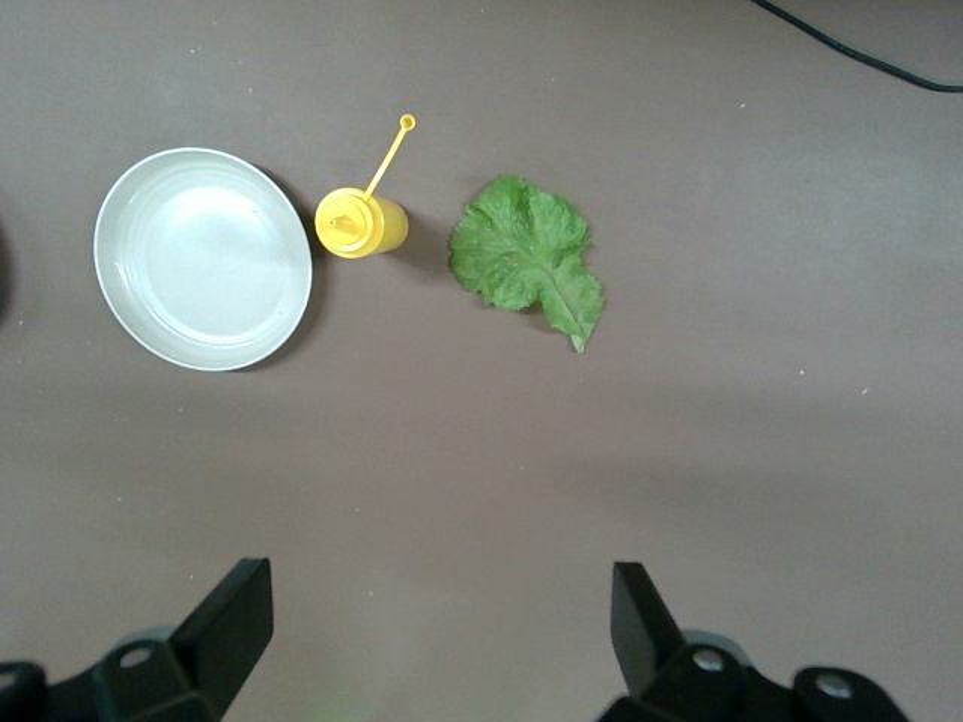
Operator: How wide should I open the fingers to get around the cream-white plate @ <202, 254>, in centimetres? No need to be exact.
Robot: 20 cm
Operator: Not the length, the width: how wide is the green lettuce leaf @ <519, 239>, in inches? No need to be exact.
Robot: 6 in
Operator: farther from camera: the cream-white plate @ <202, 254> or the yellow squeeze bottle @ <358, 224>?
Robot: The cream-white plate
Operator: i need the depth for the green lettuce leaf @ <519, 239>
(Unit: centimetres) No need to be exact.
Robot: 52 cm
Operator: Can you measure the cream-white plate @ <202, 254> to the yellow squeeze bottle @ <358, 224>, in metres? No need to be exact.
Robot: 0.23 m
